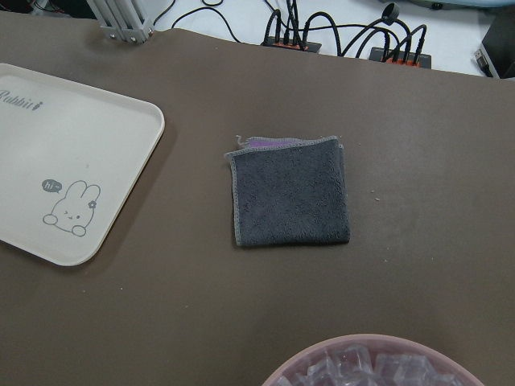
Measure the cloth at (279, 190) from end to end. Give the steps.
Physical size ≈ 12.4 cm
Endpoints: (232, 194), (345, 186)
Size in the image = √((345 - 232)² + (194 - 186)²) = 113 px
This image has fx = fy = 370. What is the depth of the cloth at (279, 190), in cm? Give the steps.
Depth = focal length × physical size / size in the image = 370 × 12.4 / 113 = 40.6 cm
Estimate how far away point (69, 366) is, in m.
0.371
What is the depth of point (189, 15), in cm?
69.5
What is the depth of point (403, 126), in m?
0.441
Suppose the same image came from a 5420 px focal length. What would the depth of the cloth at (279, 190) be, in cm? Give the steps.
Depth = focal length × physical size / size in the image = 5420 × 12.4 / 113 = 594.8 cm
